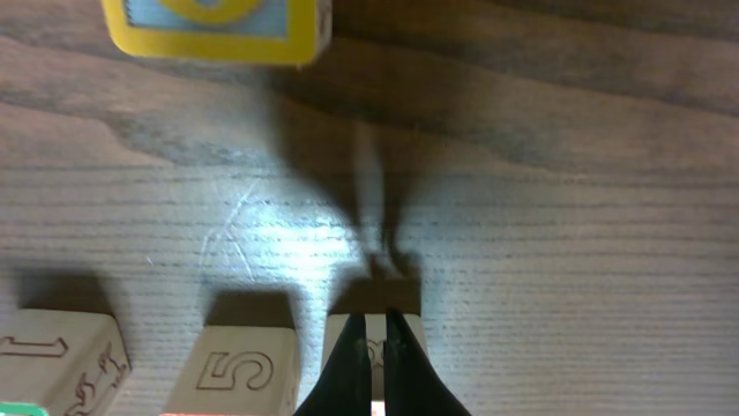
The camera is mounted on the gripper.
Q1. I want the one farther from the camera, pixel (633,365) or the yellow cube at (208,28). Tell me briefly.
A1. Looks like pixel (633,365).

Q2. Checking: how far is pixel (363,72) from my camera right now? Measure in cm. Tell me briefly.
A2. Close to 8 cm.

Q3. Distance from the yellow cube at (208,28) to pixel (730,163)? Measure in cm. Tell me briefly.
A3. 13 cm

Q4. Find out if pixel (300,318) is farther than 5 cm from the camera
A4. Yes

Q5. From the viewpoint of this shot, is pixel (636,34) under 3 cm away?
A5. No

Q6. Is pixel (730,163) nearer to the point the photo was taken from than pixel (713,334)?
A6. Yes

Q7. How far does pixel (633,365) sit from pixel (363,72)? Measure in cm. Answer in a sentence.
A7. That's roughly 14 cm.

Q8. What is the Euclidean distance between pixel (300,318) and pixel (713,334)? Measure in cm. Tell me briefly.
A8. Just about 14 cm.

